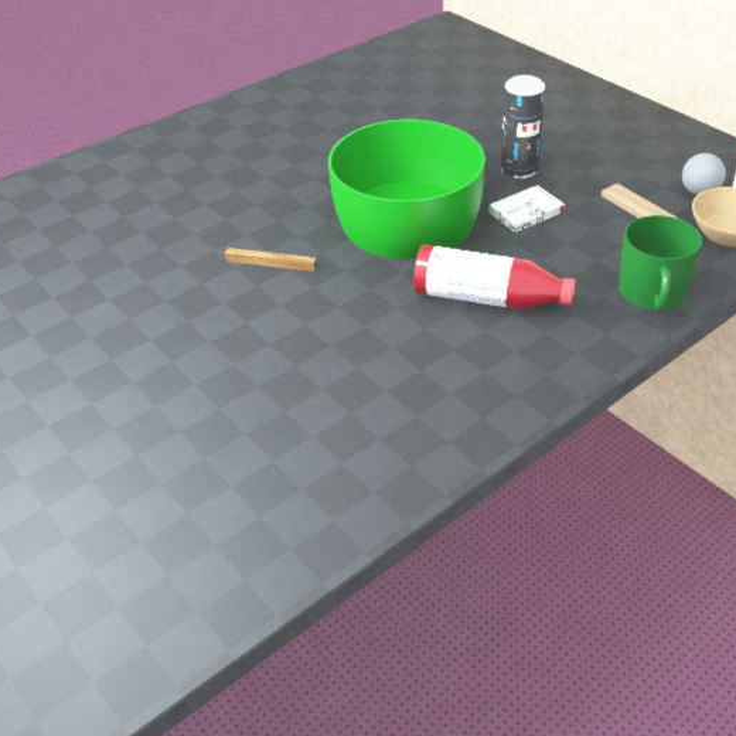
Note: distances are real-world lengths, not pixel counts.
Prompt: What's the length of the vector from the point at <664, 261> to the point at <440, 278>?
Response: about 256 millimeters

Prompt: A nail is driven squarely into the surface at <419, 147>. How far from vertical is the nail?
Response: about 86°

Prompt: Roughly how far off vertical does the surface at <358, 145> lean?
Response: about 1°

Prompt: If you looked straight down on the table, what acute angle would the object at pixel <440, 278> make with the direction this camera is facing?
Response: about 70°

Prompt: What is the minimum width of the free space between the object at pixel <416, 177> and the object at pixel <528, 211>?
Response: about 19 millimeters

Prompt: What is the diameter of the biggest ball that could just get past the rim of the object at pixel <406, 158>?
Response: about 193 millimeters

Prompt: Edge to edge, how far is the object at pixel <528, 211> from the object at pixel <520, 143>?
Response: about 36 millimeters

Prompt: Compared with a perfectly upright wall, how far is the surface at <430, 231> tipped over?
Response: about 6°

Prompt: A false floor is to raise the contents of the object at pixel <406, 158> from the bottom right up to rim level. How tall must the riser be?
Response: about 88 millimeters

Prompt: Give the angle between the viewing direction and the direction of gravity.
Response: about 47°

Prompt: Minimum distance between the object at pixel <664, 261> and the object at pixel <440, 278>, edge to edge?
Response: about 62 millimeters

